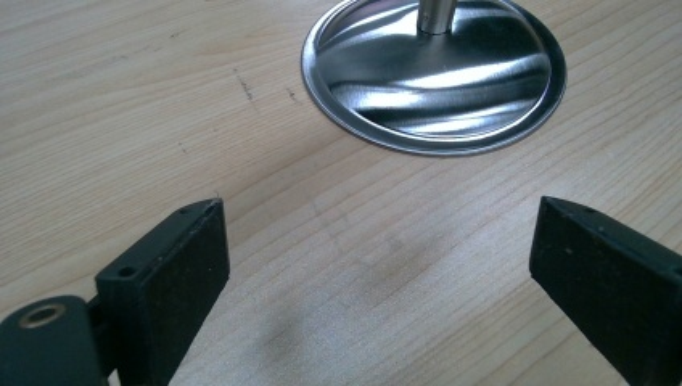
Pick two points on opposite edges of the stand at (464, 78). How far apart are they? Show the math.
True size ~ 14.3 cm
Opposite edges: (303, 78), (565, 78)
Apparent size = 565 - 303 = 262 px
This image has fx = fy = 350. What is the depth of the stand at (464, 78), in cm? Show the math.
Depth = focal length * true size / apparent size = 350 * 14.3 / 262 = 19.1 cm
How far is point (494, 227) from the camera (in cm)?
14.8
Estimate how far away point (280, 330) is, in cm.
13.2
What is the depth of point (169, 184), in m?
0.169
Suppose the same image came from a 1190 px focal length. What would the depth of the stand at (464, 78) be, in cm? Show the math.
Depth = focal length * true size / apparent size = 1190 * 14.3 / 262 = 65.0 cm
